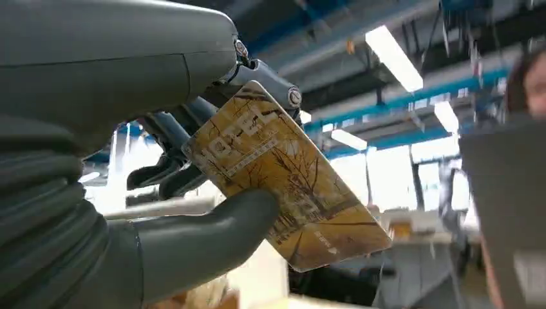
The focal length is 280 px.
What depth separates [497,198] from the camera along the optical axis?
211mm

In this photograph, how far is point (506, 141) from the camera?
0.677 feet

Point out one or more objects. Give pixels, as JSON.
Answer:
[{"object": "yellow-brown hotel card", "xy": [290, 187]}]

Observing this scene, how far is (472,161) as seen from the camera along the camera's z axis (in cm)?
21.6

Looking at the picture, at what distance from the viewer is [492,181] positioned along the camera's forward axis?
211mm

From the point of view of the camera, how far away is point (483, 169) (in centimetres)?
21.3
